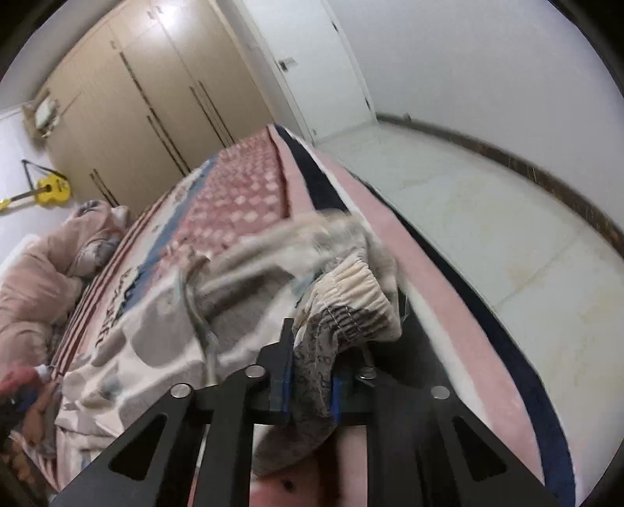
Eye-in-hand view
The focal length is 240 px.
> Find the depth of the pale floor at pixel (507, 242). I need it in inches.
It's 26.4 in away.
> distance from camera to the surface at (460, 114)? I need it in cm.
109.3 cm.
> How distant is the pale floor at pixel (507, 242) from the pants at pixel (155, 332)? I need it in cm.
Approximately 103.3 cm.
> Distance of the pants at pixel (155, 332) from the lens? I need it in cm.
That's 18.2 cm.
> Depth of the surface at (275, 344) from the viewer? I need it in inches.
Approximately 3.8 in.
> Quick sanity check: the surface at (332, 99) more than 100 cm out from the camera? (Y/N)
Y.
